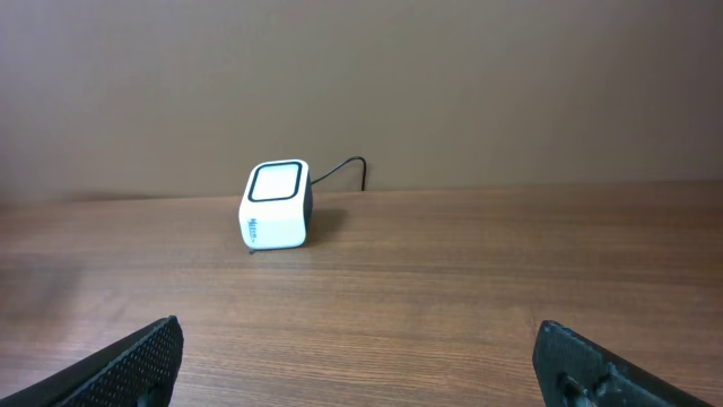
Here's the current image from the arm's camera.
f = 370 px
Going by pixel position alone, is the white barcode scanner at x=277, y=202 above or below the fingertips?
Above
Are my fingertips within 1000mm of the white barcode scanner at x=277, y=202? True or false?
True
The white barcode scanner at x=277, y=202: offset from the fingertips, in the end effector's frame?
110mm to the left, 133mm down, 372mm forward
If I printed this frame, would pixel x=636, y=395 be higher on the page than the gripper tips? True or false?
False
